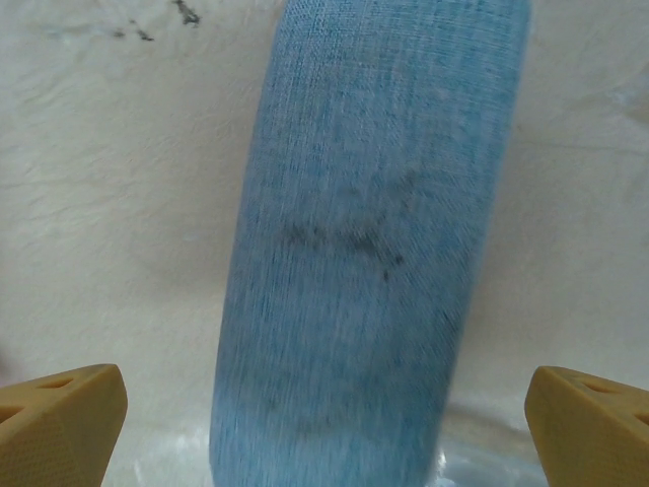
range offset pixel 149,325 behind pixel 261,251 (inches): 1.6
camera proximity pixel 139,230 vs pixel 308,131: pixel 308,131
depth at pixel 574,333 (inches): 4.5
depth at pixel 492,265 (inches): 4.6
distance pixel 574,333 to pixel 308,131 (inches): 3.7
